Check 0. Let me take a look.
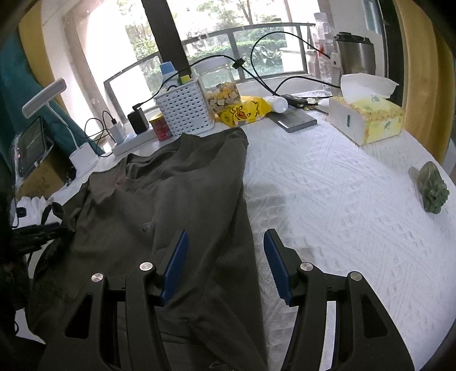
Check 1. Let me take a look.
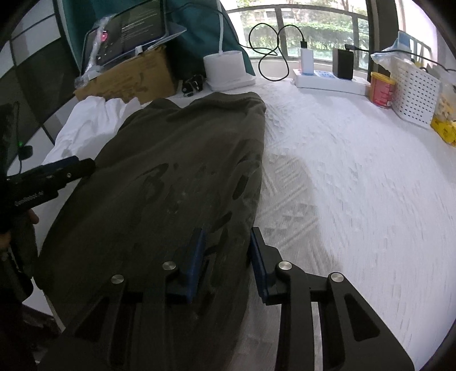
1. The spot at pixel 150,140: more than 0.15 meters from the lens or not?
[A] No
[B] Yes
B
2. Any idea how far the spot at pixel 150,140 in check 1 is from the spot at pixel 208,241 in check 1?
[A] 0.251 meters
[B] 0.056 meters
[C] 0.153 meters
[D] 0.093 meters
C
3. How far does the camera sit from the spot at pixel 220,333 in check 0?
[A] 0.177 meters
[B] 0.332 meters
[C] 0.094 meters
C
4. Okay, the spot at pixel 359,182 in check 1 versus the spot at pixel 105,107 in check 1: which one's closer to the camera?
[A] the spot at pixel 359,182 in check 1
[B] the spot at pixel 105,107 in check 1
A
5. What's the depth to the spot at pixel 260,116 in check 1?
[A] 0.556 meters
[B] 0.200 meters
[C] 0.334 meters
B
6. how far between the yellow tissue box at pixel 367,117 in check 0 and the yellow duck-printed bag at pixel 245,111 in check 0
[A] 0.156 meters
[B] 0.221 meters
B
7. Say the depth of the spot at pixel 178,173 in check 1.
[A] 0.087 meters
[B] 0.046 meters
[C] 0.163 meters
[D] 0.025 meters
C
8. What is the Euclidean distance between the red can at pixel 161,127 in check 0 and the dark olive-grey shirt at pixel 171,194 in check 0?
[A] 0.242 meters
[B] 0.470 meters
A
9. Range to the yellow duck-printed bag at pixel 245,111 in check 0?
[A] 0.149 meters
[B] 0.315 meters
B
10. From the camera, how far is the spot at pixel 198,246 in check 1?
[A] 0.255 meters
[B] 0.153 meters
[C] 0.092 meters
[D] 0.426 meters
C
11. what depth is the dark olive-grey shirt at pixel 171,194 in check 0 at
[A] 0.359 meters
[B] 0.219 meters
B
